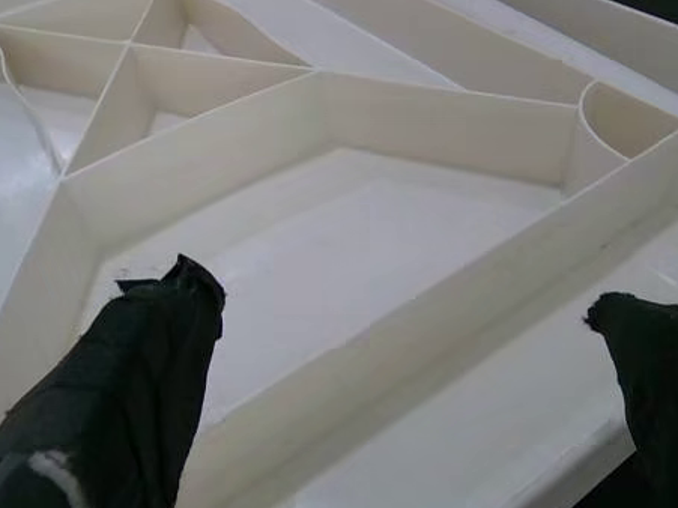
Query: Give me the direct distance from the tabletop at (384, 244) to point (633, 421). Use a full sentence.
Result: The vector from the tabletop at (384, 244) to point (633, 421) has a length of 4.8 inches.
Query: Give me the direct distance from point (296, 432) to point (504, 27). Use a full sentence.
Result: The vector from point (296, 432) to point (504, 27) has a length of 6.9 inches.
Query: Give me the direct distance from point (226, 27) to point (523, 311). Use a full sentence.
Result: The vector from point (226, 27) to point (523, 311) has a length of 8.4 inches.
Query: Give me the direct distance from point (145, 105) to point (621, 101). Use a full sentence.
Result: The vector from point (145, 105) to point (621, 101) has a length of 7.6 inches.
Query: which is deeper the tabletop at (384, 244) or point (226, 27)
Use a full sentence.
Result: Checking the tabletop at (384, 244) against point (226, 27), the farther from the camera turns out to be point (226, 27).
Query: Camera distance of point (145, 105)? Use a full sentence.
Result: Looking through the camera, point (145, 105) is about 10.6 inches away.
